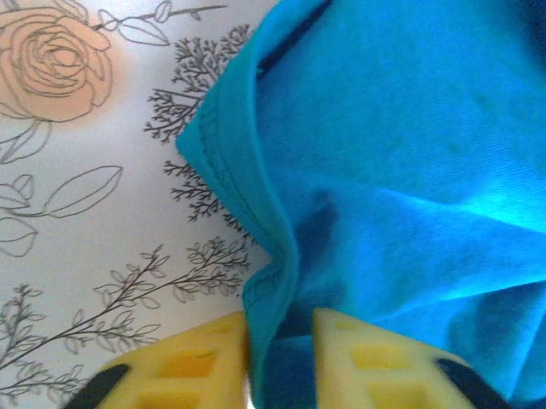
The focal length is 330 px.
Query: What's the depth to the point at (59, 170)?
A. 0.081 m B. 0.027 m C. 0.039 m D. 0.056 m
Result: A
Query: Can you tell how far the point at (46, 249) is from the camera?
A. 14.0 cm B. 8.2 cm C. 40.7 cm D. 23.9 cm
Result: B
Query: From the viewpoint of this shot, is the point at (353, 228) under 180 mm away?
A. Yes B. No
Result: A
